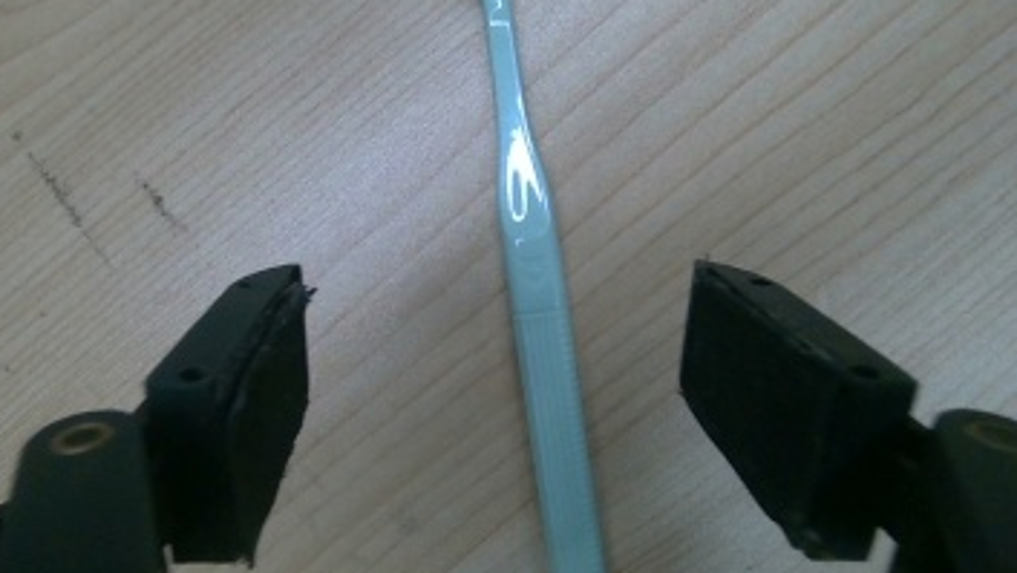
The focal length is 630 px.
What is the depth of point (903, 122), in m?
0.133
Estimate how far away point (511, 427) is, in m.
0.150
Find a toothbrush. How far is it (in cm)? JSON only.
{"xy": [577, 522], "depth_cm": 14.7}
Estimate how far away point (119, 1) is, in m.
0.154
